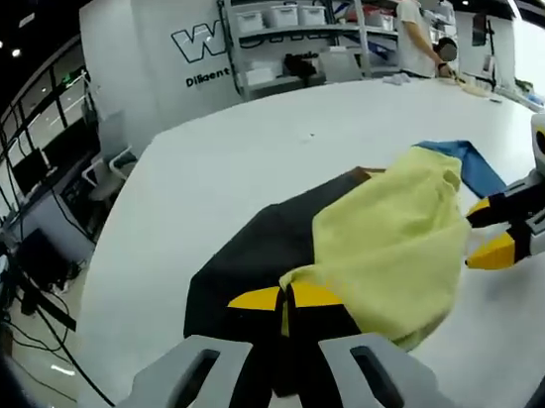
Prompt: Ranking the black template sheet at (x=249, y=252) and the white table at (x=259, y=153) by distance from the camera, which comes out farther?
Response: The white table

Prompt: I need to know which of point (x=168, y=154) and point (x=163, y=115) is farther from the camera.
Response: Point (x=163, y=115)

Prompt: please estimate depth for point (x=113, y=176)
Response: Roughly 144.7 centimeters

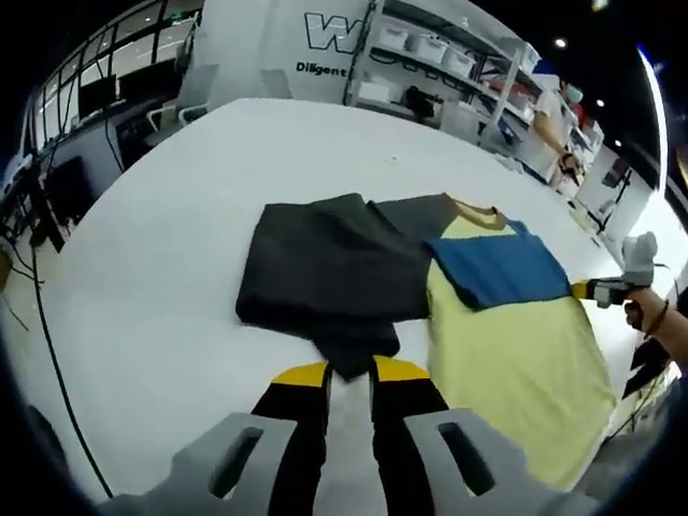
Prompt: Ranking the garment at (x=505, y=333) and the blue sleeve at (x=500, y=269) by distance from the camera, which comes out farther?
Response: The blue sleeve

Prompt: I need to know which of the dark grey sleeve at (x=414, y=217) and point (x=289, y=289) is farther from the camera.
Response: The dark grey sleeve at (x=414, y=217)

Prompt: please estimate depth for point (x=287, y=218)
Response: Roughly 20.5 centimeters

